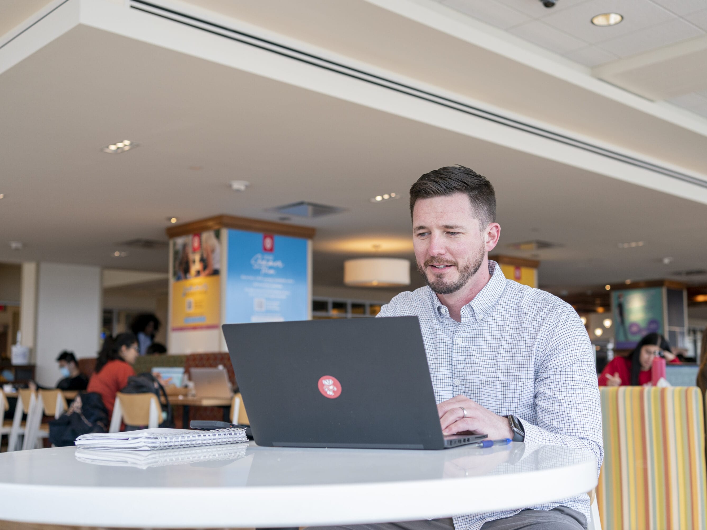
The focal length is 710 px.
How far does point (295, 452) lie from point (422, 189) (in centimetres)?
70

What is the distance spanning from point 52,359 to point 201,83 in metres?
8.35

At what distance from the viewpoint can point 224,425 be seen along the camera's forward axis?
1516 mm

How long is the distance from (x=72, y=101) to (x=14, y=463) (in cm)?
373

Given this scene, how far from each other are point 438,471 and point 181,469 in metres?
0.39

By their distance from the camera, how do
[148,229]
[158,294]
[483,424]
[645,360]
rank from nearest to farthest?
[483,424]
[645,360]
[148,229]
[158,294]

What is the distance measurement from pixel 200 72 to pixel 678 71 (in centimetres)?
337

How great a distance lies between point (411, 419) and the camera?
1201 millimetres

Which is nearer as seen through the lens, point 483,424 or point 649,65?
point 483,424

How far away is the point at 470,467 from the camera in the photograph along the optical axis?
40.5 inches

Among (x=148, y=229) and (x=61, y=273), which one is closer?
(x=148, y=229)

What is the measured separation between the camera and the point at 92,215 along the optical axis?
25.5 ft

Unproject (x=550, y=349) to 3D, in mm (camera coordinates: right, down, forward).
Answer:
(425, 183, 1525)

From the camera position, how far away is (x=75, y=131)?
195 inches

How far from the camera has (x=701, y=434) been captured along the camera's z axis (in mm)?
2631

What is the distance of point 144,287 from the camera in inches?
615

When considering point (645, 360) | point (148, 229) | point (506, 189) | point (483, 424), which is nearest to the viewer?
point (483, 424)

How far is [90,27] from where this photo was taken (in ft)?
11.4

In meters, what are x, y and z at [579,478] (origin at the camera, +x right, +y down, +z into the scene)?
(0.33, 0.31, 1.03)

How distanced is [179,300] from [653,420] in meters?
6.93

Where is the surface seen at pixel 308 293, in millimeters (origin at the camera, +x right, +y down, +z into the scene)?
(-577, 361, 9041)

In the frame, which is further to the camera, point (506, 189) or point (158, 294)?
point (158, 294)

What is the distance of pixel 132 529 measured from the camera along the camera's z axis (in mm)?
4443
